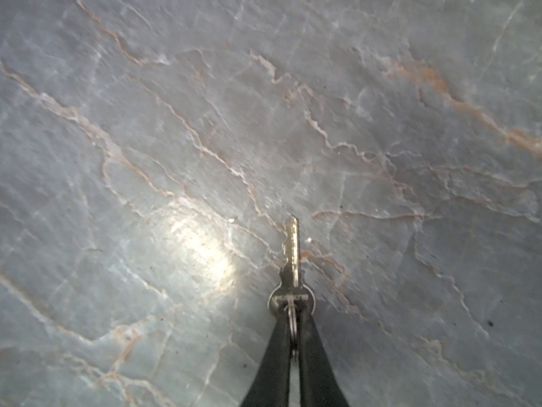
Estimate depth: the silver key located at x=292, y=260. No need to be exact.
Roughly 0.10 m.
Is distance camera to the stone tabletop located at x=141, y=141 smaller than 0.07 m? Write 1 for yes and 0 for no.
0
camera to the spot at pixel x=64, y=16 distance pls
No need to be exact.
That's 0.10 m.
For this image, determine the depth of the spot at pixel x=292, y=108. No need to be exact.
Depth: 0.09 m.
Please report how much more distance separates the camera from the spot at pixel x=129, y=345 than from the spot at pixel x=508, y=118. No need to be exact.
Roughly 0.02 m.
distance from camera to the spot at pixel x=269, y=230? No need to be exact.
0.10 m from the camera.
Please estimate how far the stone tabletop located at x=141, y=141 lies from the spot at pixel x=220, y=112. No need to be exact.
About 0.03 m.
